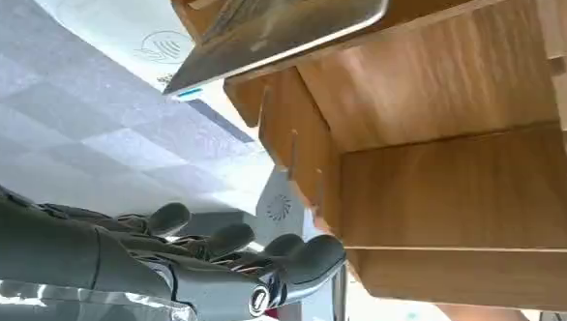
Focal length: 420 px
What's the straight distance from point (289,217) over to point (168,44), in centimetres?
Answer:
Approx. 119.1 cm.
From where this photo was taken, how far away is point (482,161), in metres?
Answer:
Approx. 0.194 m.
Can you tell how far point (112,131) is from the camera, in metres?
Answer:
Approx. 2.283 m.
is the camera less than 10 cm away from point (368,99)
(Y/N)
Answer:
N.
